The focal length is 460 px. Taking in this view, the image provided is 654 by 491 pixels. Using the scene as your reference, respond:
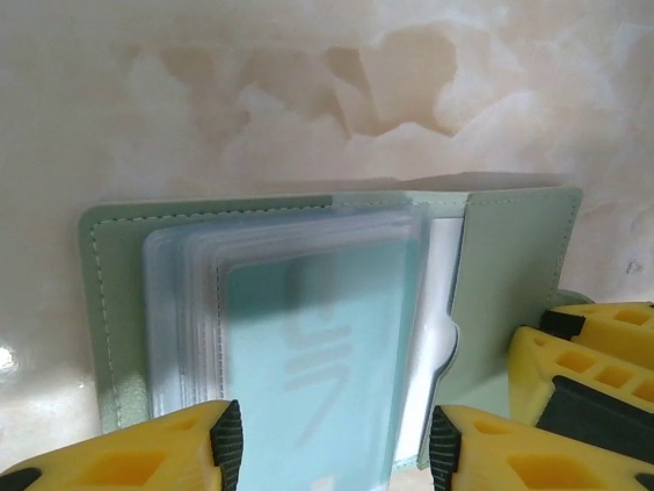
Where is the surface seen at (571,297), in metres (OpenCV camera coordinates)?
(0.102, 0.022, 0.188)

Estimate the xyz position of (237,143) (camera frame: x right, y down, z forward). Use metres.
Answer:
(-0.020, -0.023, 0.103)

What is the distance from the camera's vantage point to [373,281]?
12.5 cm

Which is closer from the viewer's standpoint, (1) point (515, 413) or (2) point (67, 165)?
(2) point (67, 165)

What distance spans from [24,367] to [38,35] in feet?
0.216

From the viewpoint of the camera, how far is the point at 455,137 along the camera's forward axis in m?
0.133

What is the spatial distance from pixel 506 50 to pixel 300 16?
65 millimetres

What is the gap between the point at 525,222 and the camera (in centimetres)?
15.5

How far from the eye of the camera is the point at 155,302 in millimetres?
103

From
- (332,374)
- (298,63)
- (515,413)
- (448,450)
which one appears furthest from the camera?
(515,413)

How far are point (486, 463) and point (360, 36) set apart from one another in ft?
0.308

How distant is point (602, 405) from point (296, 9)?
0.408ft

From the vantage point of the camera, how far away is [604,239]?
18.9 cm

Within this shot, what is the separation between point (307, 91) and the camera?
107 mm

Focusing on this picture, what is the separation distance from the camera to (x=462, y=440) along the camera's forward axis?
7.4cm

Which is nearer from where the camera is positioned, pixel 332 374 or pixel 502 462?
pixel 502 462

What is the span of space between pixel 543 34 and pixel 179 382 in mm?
142

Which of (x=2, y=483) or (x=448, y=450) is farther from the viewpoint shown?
(x=448, y=450)

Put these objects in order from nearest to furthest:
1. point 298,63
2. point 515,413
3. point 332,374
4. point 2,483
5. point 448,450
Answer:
point 2,483 < point 448,450 < point 298,63 < point 332,374 < point 515,413

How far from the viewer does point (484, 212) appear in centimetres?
14.2

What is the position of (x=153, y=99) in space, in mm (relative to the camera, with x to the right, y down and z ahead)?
(-35, -29, 92)

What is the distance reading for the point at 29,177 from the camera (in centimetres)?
8.6

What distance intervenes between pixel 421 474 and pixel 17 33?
0.185 meters
